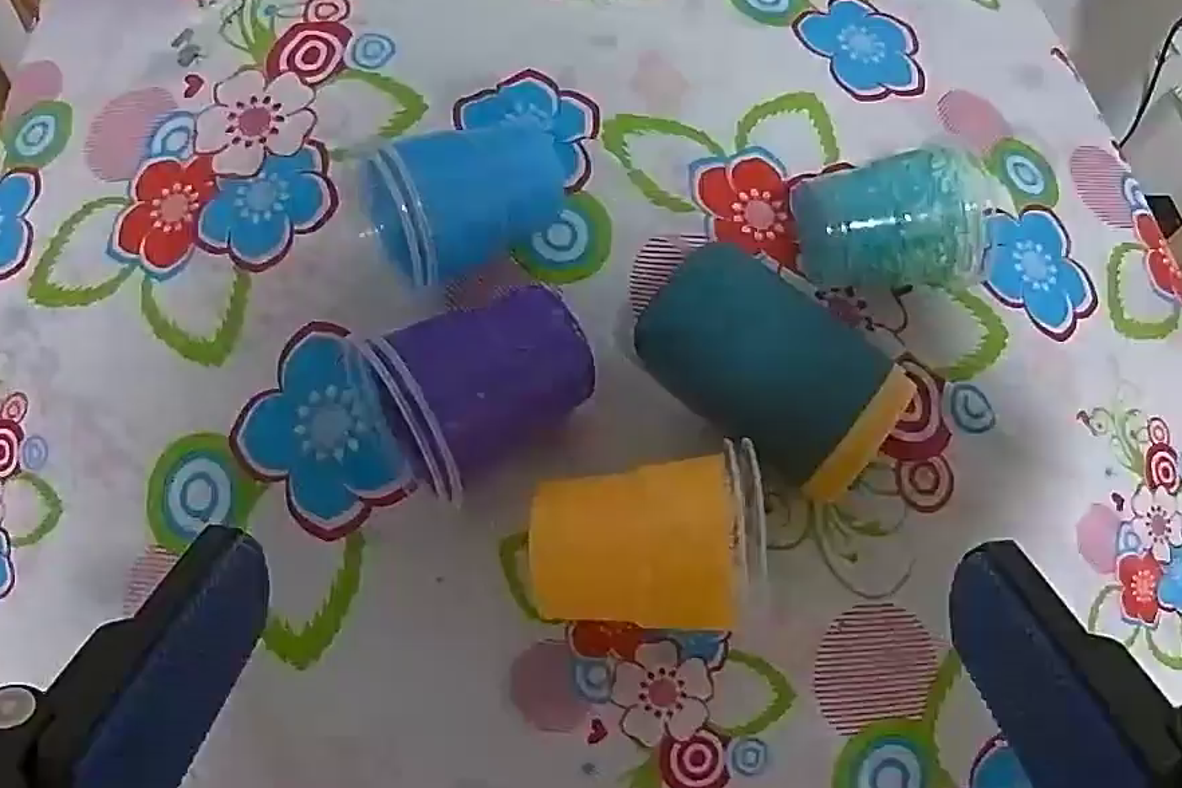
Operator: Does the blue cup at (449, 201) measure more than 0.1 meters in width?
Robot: No
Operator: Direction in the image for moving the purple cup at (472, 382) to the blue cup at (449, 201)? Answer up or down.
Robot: Up
